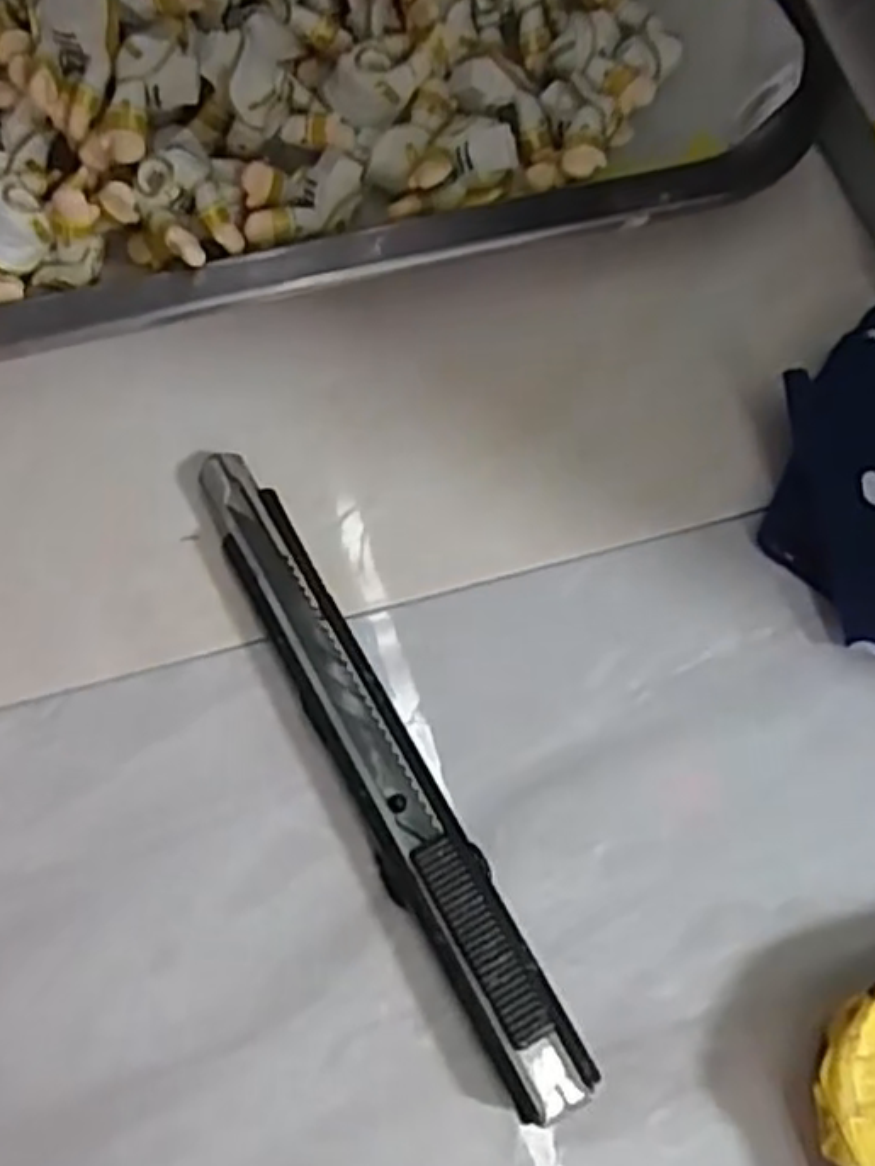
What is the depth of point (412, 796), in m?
0.196
